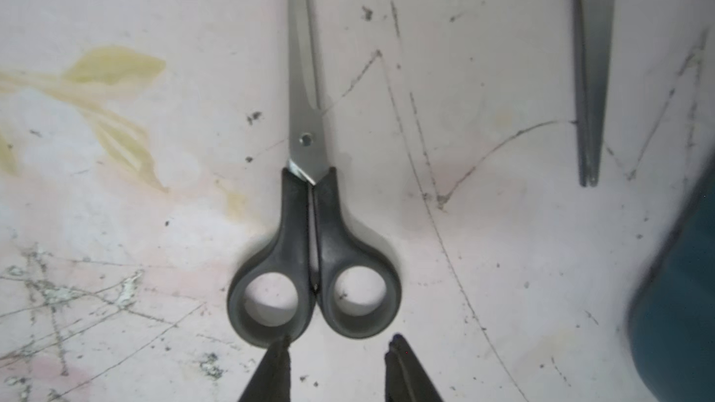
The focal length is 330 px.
Query: What is the projected distance from the fingertips to the scissors seen at (x=307, y=177) along the approach direction, in centimeters?
Result: 3.7 centimeters
Query: Give the lateral move that would center the gripper on the scissors seen at (x=307, y=177). In centimeters, please.
Result: left 1.0 centimeters
